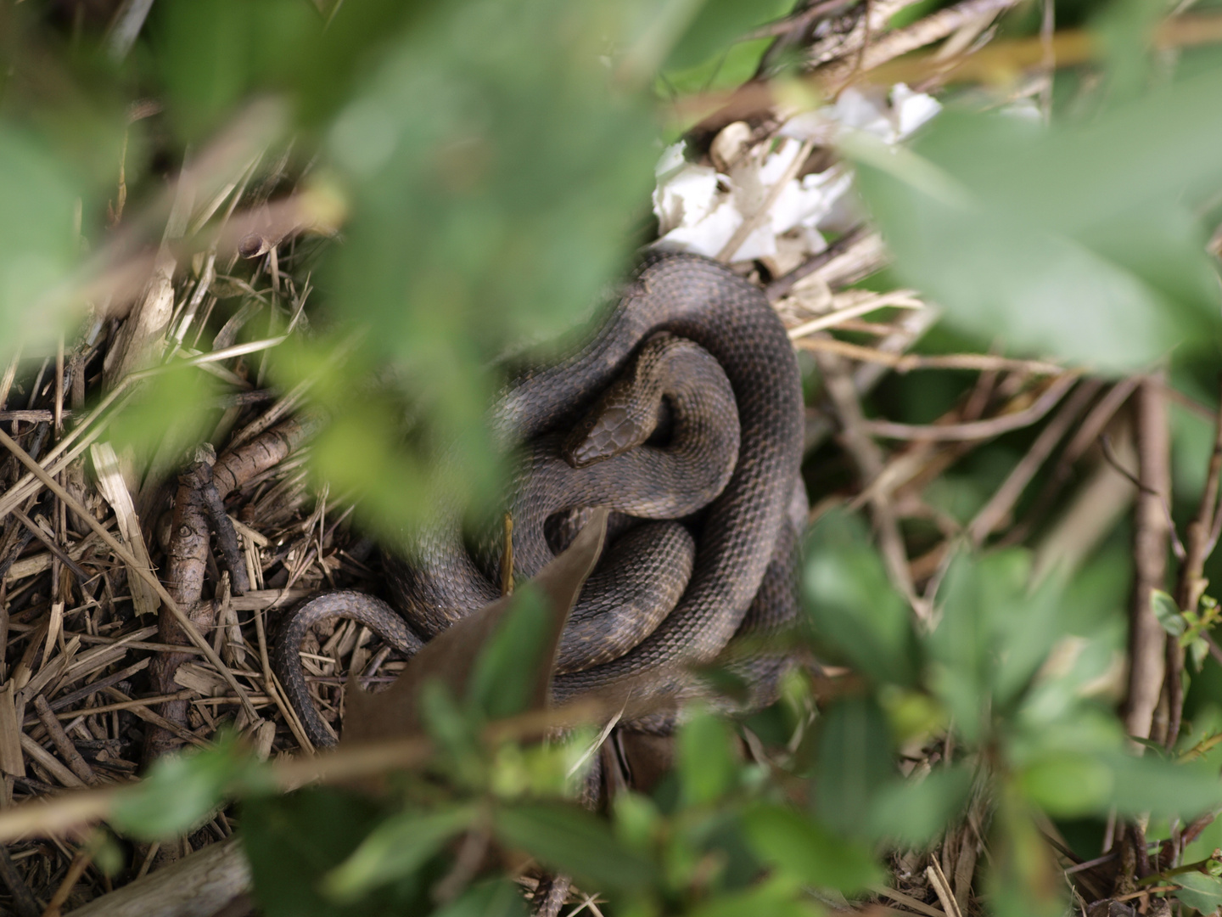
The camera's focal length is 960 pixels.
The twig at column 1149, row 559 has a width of 0.5 inches.
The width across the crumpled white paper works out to 2.0 inches.
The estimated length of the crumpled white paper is 4.3 inches.
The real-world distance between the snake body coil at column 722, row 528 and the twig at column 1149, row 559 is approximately 6.0 inches.
